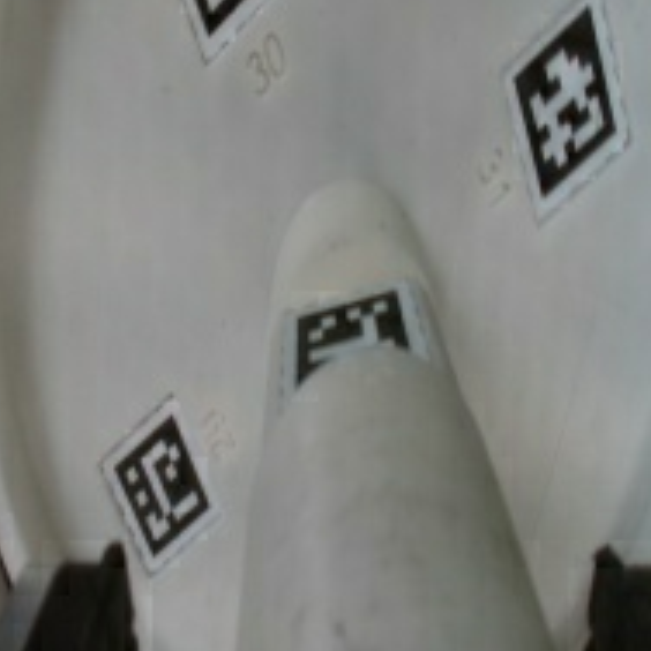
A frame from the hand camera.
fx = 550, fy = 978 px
how much behind the post at pixel (365, 451) is the spot at (517, 348) -> 3.1 inches
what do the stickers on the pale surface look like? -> They're black squares with blocky white patterns inside and a white border.
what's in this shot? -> A wrist-type camera view of a pale rounded post-like part in front of a whitish surface with several black-and-white square fiducial markers stuck on it.
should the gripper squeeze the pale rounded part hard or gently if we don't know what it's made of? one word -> Gently
What's the camera's distance to the point at pixel (140, 174)? -> 5.5 inches
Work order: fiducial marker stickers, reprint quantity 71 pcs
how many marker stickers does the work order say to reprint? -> The work order says to reprint 71 pcs.
